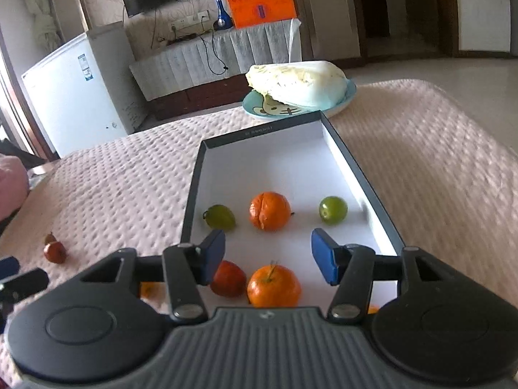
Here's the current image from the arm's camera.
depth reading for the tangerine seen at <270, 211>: 24.8 centimetres
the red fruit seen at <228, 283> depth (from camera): 19.2 centimetres
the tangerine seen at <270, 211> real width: 4.0 centimetres
